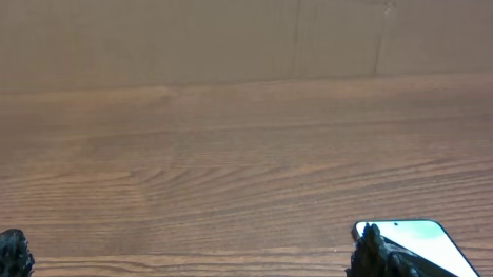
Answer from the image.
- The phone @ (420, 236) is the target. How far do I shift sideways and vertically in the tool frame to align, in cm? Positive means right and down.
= 19.1, 13.7
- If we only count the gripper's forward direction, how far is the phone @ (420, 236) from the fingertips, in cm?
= 14.9
